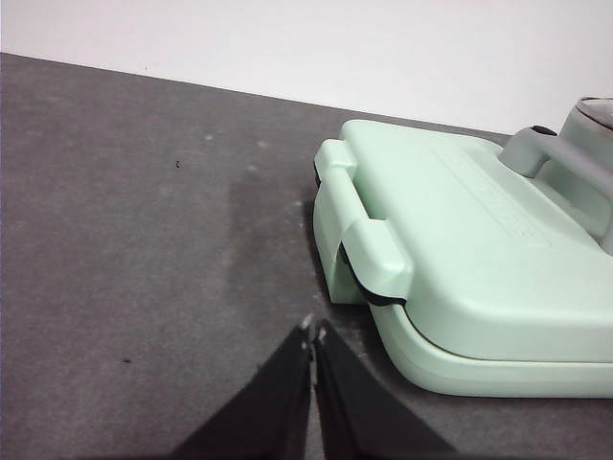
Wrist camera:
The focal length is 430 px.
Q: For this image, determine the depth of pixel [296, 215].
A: approximately 40.8 centimeters
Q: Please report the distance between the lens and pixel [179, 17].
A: approximately 61.8 centimeters
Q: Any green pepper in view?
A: no
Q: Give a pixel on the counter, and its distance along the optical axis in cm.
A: [145, 287], 28.9 centimeters
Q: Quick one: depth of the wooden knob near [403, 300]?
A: There isn't a wooden knob in this view.
